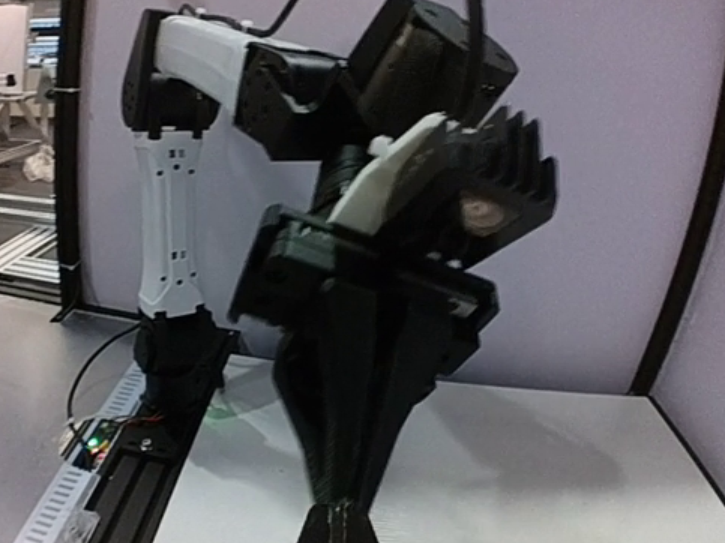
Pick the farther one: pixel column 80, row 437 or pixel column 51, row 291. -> Pixel column 51, row 291
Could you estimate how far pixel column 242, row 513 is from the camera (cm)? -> 47.1 centimetres
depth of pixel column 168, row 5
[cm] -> 61.7 centimetres
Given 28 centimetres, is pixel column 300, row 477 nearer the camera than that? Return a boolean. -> False
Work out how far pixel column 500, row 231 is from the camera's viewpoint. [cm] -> 14.4 centimetres
